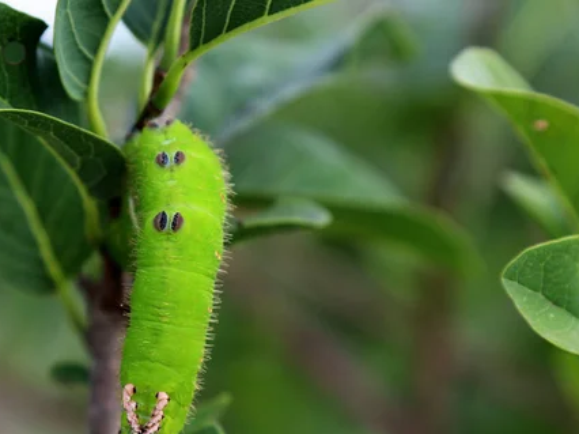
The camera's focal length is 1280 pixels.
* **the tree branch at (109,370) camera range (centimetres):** 16
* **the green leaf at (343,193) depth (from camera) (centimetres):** 19
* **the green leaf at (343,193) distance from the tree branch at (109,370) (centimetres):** 5
